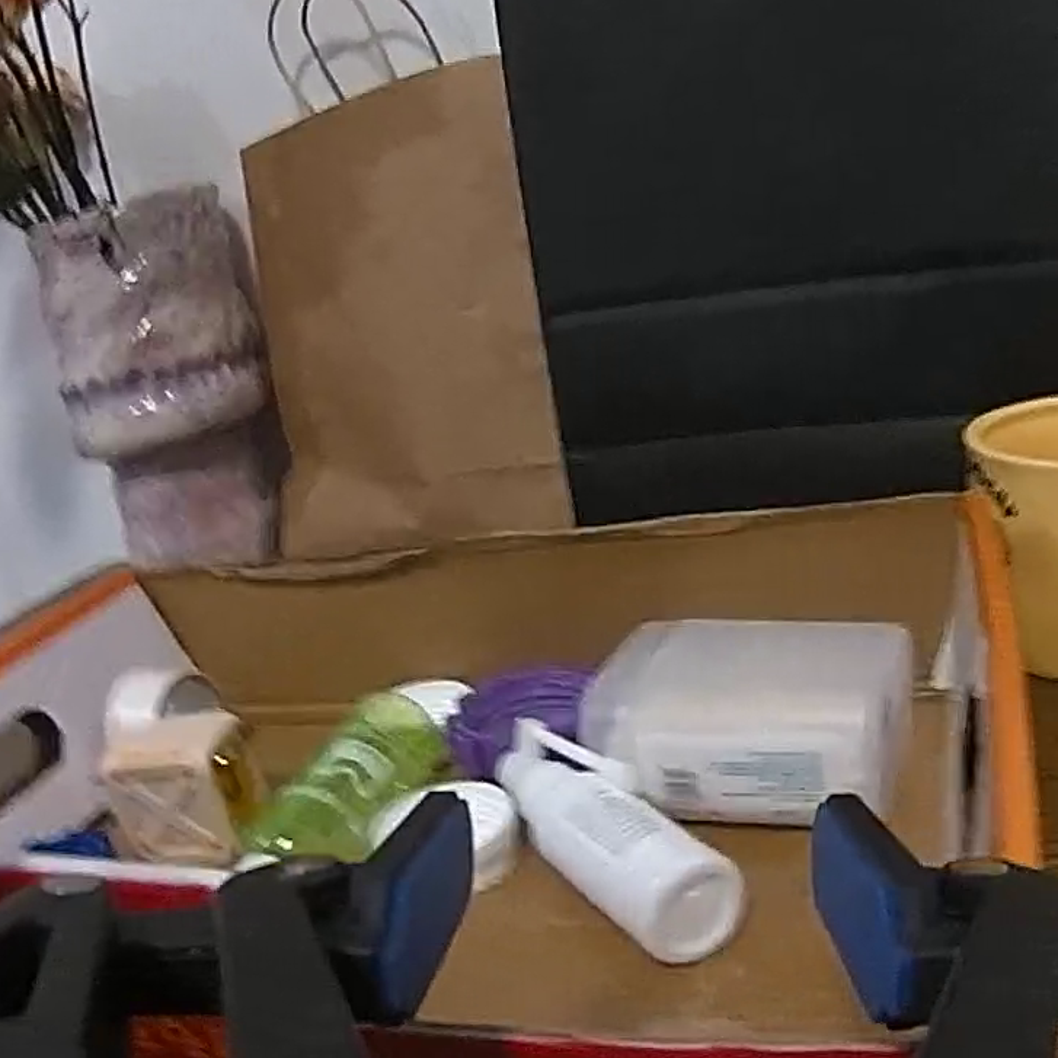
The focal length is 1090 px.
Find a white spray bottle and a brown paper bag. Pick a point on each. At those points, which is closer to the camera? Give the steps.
White spray bottle: at (629, 852), depth ≈ 24.5 cm
Brown paper bag: at (396, 328), depth ≈ 55.7 cm
Comparison: 24.5 < 55.7
Closer to the camera: white spray bottle
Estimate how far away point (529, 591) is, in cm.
36.6
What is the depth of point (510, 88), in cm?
45.9
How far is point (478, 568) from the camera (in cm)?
36.9
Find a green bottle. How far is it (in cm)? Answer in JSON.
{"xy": [345, 779], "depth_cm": 31.1}
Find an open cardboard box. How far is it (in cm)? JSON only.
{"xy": [585, 575], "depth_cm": 35.8}
